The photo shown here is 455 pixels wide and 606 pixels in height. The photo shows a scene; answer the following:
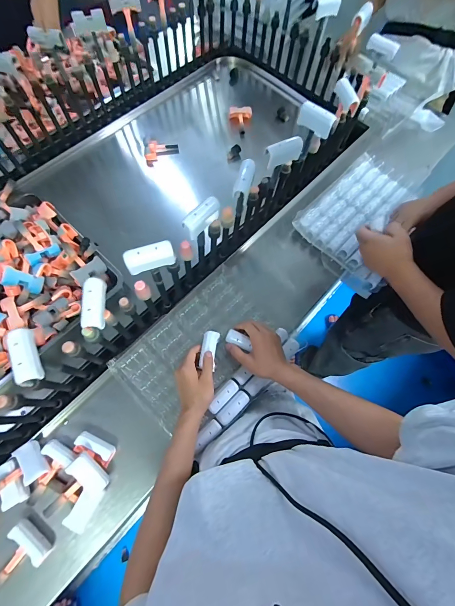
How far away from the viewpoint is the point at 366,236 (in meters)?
0.60

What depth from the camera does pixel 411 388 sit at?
4.922 ft

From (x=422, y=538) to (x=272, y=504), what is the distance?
0.19 meters

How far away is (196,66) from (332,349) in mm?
1194

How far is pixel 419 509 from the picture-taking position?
0.22 m

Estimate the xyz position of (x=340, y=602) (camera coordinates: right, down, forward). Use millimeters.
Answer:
(79, 209, 200)

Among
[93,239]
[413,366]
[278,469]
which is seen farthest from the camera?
[413,366]

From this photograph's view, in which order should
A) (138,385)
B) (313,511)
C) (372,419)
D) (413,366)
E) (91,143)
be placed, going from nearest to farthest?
(313,511) → (372,419) → (138,385) → (91,143) → (413,366)

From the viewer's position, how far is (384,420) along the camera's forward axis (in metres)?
0.43

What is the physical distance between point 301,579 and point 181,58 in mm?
1350

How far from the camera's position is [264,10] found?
37.28 inches

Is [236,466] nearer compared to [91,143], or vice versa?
[236,466]

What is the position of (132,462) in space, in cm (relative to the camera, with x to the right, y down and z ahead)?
(-19.4, 32.5, 58.5)

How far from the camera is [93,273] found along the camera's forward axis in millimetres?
675

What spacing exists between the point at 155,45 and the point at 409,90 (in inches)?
35.95

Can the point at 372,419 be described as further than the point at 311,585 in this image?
Yes

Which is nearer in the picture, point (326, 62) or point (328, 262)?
point (328, 262)

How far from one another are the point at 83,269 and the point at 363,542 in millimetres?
673

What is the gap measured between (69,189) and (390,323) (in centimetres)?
110.3

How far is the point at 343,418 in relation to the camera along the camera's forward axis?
46.8cm

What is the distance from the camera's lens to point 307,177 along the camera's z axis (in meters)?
0.84

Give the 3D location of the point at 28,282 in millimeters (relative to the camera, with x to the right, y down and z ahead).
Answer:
(-425, -44, 613)

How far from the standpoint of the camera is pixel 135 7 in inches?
30.85
